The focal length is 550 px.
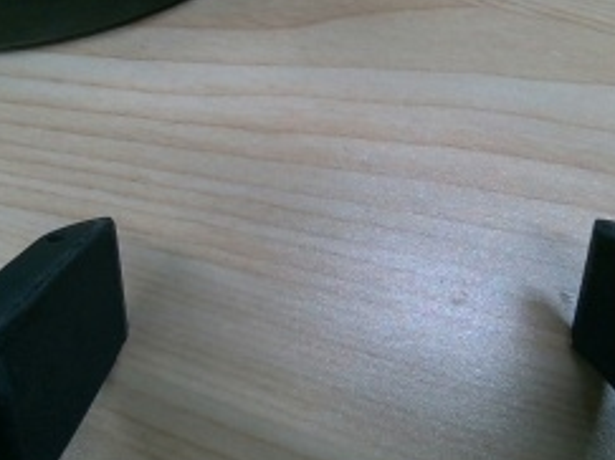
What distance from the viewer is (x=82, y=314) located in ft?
0.24

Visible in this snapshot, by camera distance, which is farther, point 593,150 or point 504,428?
point 593,150

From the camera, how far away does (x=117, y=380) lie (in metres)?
0.10

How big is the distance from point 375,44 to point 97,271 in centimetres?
8.8

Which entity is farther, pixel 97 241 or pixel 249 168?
pixel 249 168

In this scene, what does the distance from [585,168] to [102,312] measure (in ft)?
0.33

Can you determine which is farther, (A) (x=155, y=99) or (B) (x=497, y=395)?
(A) (x=155, y=99)

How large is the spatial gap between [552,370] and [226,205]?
0.229ft

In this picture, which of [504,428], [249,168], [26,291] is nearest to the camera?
[26,291]

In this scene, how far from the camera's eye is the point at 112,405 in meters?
0.10

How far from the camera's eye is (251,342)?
3.98 inches

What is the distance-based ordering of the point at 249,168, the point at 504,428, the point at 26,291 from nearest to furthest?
the point at 26,291, the point at 504,428, the point at 249,168

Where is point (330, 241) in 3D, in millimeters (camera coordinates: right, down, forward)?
(5, 2, 110)

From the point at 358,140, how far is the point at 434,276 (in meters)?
0.04

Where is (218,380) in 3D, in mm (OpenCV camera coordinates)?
(-16, 27, 98)

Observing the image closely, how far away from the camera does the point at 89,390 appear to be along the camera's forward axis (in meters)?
0.08

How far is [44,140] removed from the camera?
0.12m

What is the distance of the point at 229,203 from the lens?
11.4 centimetres

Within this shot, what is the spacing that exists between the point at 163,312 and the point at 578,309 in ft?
0.25

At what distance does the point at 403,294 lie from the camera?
0.11 m

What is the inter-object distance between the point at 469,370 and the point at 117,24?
0.11 metres

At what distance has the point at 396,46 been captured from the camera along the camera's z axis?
0.438 ft

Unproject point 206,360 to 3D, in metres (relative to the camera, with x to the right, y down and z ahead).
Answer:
(-0.018, 0.024, 0.099)
